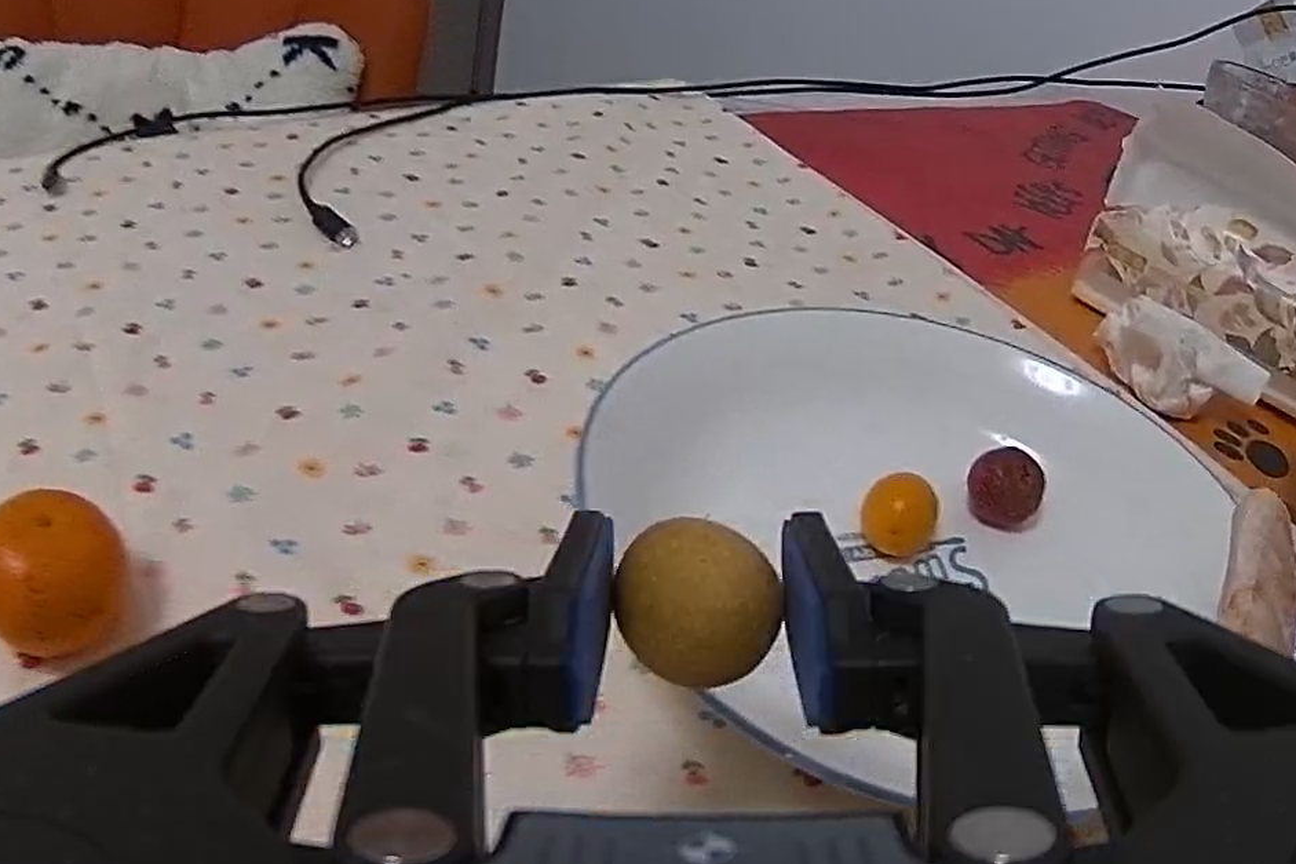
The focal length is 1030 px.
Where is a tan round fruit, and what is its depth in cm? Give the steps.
Position in the image: (694, 589)
Edges: (620, 565), (771, 641)
Span in pixels = √((771 - 620)² + (641 - 565)²) = 169 px
Real span ≈ 2.4 cm
Distance from the camera = focal length × real span / span in pixels = 1030 × 2.4 / 169 = 14.6 cm
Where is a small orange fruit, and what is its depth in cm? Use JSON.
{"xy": [43, 569], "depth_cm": 19.6}
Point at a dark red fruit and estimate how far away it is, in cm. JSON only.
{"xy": [1007, 477], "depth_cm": 31.3}
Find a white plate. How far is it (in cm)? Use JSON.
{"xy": [748, 420], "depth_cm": 32.8}
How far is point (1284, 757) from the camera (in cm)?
6.2
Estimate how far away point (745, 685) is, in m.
0.244
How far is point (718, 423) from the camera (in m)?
0.320
